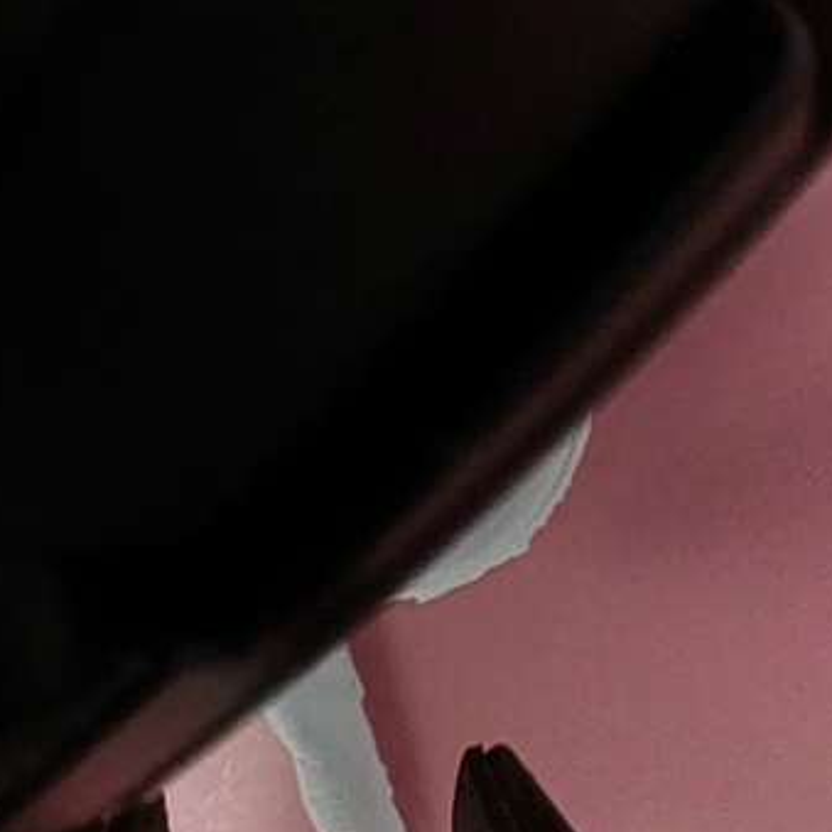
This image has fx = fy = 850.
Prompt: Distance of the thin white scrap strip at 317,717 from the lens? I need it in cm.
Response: Estimated at 12 cm.

